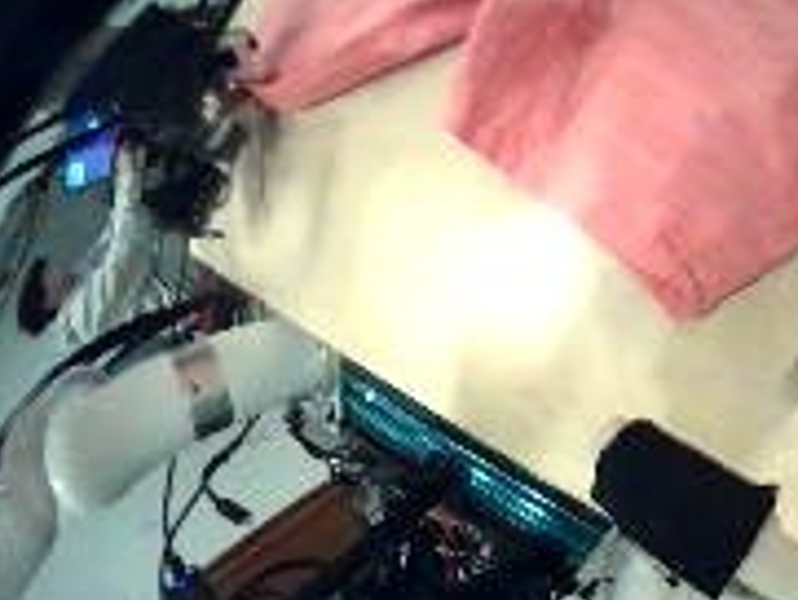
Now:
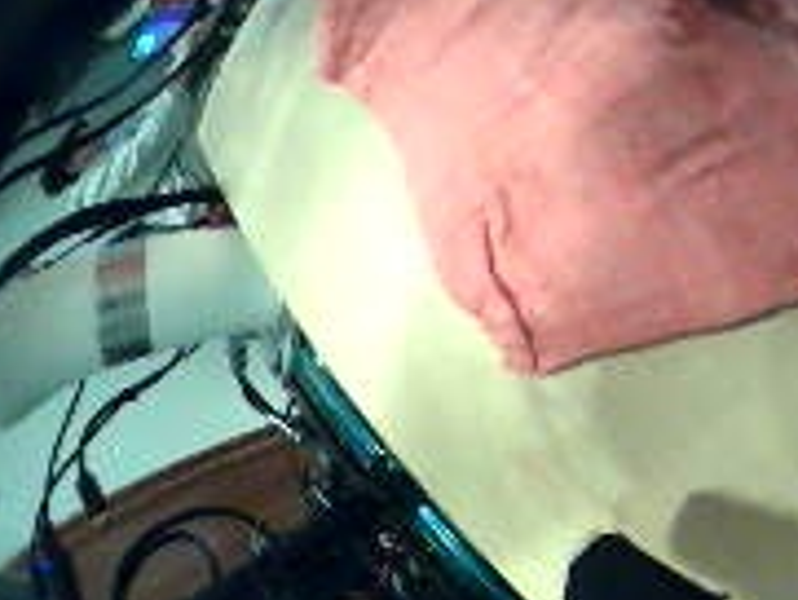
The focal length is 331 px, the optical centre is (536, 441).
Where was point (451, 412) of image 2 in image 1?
[486, 382]
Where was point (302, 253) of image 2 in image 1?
[361, 322]
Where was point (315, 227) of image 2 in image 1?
[368, 304]
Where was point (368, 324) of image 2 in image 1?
[424, 351]
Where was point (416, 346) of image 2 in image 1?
[459, 354]
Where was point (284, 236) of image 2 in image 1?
[339, 313]
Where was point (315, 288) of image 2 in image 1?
[378, 341]
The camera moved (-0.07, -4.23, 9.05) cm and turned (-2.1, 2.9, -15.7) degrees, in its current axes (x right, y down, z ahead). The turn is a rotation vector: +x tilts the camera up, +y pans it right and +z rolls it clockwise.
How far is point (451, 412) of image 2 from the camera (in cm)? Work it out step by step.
In image 1: (486, 382)
Lens distortion: small
With the camera's turn undone = (486, 382) rotated by (2.1, -2.9, 15.7) degrees = (488, 355)
Shift in y = 355 - 412 = -57 px
Pixels from centre = 355 - 441 = -86 px
Depth = (focal length · move down - pixels from centre · move ahead) / shift = (331 · (-4.23) - (-86) · 9.05) / (-57) = (-1400.13 - (-778.3)) / (-57) = -621.83 / (-57) = 10.9 cm
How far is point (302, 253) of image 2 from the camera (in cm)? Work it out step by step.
In image 1: (361, 322)
Lens distortion: too large to triangulate
Depth by eye ≈ 12.5 cm
